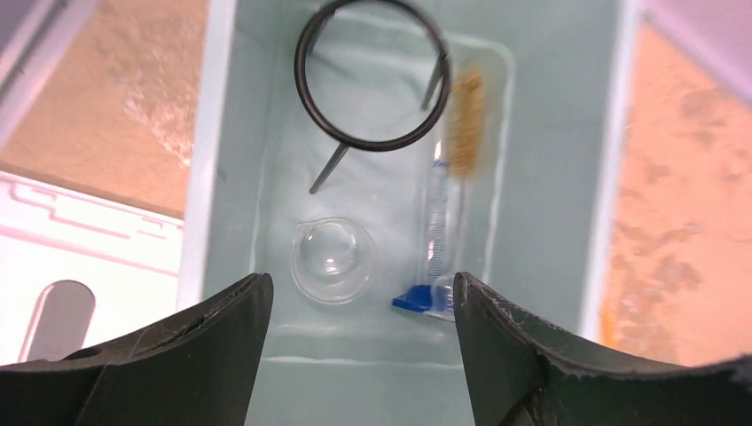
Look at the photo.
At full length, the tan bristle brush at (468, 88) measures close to 9 cm.
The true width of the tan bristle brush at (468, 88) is 3 cm.
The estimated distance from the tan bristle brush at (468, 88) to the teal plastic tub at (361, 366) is 24 cm.
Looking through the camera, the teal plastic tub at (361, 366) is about 29 cm away.
